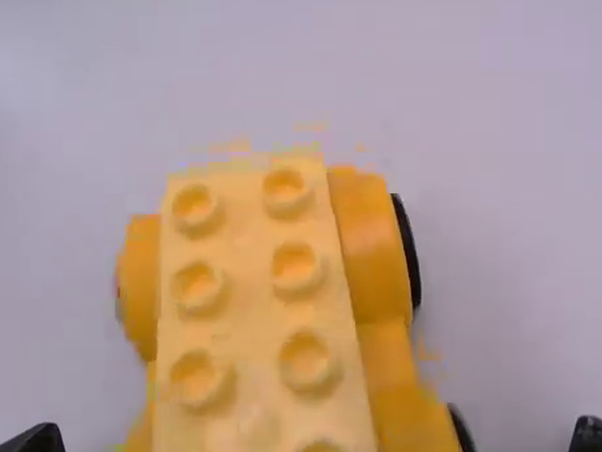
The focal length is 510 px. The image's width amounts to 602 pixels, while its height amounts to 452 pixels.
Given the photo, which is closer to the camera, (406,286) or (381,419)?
(381,419)

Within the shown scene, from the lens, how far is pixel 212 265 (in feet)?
0.271

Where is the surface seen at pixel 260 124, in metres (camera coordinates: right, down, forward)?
(-0.012, -0.031, 0.161)

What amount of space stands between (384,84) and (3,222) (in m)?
0.123

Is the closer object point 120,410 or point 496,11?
point 120,410

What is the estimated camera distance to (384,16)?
0.185 m

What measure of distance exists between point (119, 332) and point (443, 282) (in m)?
0.080

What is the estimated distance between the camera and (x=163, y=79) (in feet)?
0.598

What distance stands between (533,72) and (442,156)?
44mm

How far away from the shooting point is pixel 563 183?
0.432ft

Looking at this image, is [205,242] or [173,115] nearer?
[205,242]

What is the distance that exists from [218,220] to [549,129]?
0.102m

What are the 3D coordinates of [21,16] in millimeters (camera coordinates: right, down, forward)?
(-117, -87, 222)

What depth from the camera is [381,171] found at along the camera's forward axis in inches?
5.62

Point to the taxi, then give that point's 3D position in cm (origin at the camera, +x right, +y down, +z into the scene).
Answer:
(268,372), at (-0.5, 2.1, 7.3)

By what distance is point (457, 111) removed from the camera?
15.2 centimetres

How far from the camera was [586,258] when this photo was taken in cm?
11.8

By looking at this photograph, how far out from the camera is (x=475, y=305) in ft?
0.379
